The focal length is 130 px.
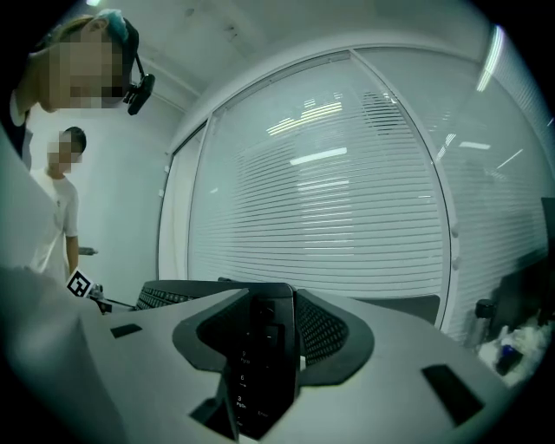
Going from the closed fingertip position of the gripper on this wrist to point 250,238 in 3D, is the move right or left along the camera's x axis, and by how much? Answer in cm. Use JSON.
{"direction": "left", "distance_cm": 10.0}

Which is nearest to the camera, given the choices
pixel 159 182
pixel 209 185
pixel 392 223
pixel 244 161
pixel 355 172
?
pixel 392 223

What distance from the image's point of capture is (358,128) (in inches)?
14.31

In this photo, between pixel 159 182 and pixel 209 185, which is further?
pixel 159 182

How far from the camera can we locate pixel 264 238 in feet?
1.604

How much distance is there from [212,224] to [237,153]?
1.365 feet

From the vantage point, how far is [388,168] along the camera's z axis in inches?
12.03

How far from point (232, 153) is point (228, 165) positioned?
0.075 meters

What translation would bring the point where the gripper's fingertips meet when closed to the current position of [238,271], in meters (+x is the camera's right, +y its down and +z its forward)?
(-0.157, 0.154, 0.422)

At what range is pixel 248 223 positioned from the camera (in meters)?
0.541

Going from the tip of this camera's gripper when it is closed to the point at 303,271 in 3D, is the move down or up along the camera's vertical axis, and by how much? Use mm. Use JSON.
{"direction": "down", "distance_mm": 101}

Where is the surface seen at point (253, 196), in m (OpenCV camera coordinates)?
(-0.099, -0.117, 0.551)

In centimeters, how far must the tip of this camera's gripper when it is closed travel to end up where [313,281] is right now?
32.2

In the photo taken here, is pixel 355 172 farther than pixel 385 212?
Yes

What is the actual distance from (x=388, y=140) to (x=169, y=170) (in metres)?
2.055

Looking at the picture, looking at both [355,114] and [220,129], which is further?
[220,129]

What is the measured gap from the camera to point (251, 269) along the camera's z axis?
19.53 inches

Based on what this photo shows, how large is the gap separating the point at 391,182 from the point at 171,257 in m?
1.679

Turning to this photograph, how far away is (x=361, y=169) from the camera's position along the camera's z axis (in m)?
0.351

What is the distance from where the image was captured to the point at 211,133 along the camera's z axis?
0.912 meters

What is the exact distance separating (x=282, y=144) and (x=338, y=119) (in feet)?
0.842

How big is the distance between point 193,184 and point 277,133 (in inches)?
26.34

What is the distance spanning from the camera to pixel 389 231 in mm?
291

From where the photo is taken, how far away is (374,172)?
1.080ft

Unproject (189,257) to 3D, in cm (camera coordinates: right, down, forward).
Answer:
(-56.4, 21.8, 74.3)

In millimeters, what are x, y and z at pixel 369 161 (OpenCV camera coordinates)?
(295, -195, 338)

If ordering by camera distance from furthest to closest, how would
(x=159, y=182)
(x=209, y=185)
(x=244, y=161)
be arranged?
(x=159, y=182) → (x=209, y=185) → (x=244, y=161)
